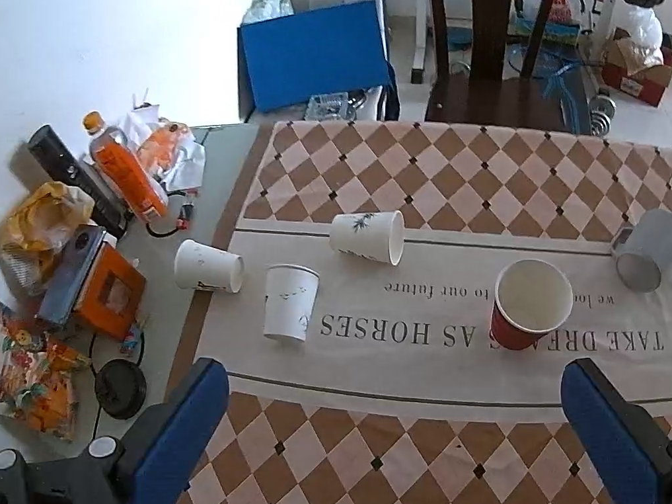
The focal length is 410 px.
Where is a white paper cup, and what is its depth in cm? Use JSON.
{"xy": [365, 233], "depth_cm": 52.3}
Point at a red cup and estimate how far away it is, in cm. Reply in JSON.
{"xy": [534, 294], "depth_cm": 45.7}
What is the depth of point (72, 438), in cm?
42.0
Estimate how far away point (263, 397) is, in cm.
47.0
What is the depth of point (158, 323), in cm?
53.0
